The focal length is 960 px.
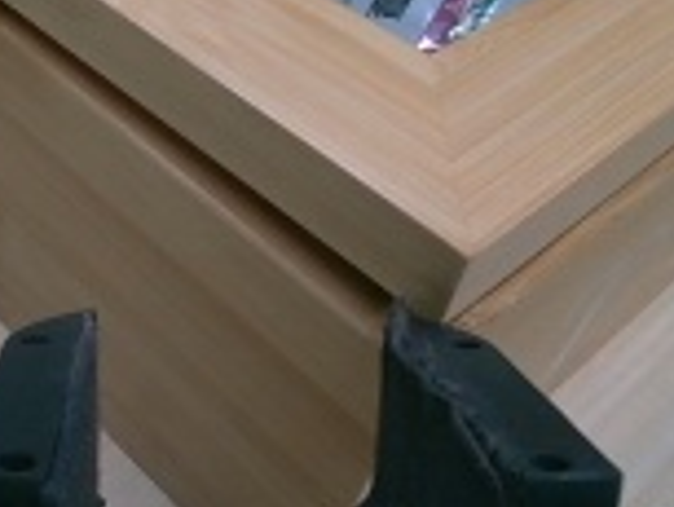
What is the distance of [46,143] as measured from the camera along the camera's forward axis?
143 mm

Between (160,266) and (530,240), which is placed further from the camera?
(160,266)

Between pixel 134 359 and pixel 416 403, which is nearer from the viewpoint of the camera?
pixel 416 403

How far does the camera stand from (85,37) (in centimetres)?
12.5

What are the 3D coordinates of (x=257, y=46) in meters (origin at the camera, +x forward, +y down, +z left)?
(0.117, -0.025, 0.010)

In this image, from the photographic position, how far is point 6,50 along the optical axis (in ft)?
0.456

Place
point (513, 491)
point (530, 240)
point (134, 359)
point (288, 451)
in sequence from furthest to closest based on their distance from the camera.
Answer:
point (134, 359) → point (288, 451) → point (530, 240) → point (513, 491)

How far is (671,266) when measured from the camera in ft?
0.713

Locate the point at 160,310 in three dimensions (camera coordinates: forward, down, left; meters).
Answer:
(0.142, 0.009, 0.027)

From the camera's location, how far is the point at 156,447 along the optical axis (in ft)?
0.546

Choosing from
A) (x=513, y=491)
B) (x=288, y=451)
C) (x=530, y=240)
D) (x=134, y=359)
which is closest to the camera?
(x=513, y=491)

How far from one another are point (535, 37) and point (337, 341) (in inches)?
1.78

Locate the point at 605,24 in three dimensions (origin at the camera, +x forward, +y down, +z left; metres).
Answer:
(0.132, -0.029, -0.033)

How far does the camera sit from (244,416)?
0.458ft

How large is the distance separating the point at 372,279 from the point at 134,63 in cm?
4.0

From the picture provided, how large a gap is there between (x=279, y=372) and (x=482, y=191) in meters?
0.039

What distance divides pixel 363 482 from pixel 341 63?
0.053m

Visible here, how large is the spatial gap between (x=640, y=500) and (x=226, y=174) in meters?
0.118

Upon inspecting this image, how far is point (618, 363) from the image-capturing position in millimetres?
220

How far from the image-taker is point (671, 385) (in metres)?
0.218

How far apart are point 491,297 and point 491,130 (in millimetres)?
21

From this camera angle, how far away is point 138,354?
0.506ft

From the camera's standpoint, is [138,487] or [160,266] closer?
[160,266]
